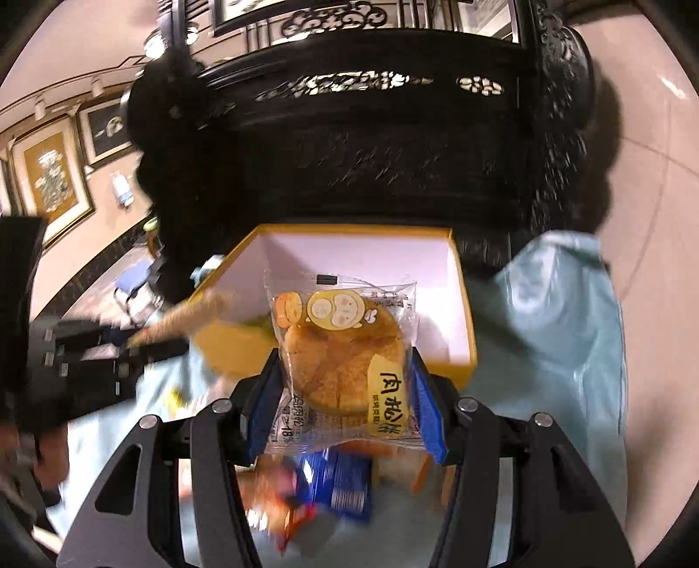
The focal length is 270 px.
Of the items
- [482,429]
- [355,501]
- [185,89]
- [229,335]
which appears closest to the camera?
[482,429]

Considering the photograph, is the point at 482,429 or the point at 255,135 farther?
the point at 255,135

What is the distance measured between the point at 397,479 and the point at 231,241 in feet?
1.68

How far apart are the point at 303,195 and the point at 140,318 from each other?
72.89 inches

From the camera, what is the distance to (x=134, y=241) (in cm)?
264.9

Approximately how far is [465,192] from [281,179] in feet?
1.03

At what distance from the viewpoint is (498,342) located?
1.108 feet

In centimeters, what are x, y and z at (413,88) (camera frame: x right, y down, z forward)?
(9.8, -28.9, 30.7)

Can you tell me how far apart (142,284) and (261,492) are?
68.24 inches

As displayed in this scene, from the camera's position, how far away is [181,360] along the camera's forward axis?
1.176ft

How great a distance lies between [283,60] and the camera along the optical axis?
0.996ft

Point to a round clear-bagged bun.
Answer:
(345, 363)

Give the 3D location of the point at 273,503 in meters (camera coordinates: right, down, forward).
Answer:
(-0.070, 0.208, 0.187)

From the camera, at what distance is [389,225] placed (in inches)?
17.85

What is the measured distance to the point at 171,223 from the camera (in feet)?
1.35

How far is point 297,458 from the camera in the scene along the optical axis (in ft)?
0.75

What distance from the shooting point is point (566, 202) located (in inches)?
9.79

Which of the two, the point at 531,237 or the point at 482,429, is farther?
the point at 531,237
